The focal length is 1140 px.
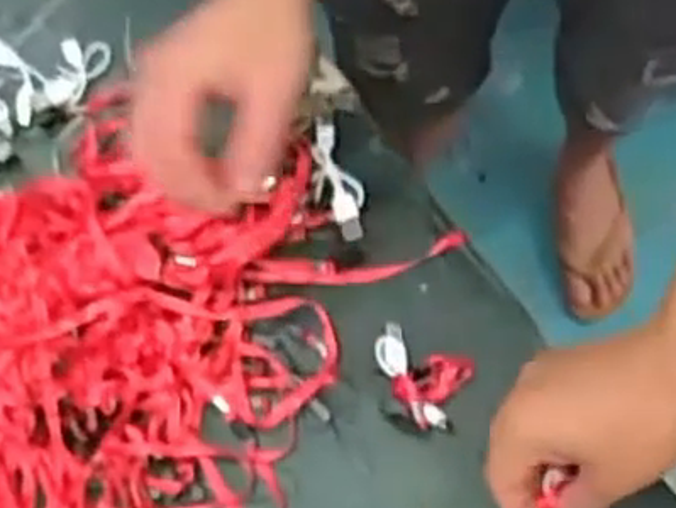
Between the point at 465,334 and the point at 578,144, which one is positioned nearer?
the point at 465,334

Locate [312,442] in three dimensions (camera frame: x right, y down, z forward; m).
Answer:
(-0.015, 0.112, 0.673)

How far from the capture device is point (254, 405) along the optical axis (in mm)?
681

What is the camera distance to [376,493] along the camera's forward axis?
659 millimetres

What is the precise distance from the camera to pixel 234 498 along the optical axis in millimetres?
665

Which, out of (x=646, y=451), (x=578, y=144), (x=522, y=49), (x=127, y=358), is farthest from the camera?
(x=578, y=144)

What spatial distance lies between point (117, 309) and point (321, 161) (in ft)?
0.504

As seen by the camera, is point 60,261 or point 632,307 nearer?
point 60,261

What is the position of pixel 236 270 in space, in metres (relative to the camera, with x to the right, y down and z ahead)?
(-0.062, 0.011, 0.706)

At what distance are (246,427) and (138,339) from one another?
0.268 ft

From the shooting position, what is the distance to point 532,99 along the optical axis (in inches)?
59.53

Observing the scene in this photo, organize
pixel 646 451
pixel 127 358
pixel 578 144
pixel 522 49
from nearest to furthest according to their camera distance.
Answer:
1. pixel 646 451
2. pixel 127 358
3. pixel 522 49
4. pixel 578 144

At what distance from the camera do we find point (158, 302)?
682mm

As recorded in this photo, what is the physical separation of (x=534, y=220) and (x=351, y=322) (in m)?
0.937

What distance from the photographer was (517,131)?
1536 millimetres

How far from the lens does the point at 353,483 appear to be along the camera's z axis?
663mm

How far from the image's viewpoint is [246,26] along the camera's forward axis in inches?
23.84

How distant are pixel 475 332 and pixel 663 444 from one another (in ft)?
0.573

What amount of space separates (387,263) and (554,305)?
797mm

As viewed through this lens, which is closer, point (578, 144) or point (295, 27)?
point (295, 27)

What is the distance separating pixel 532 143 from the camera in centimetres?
154.5

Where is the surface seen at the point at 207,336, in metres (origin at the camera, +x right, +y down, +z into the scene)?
(-0.077, 0.049, 0.682)

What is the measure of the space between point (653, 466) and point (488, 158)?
3.409ft
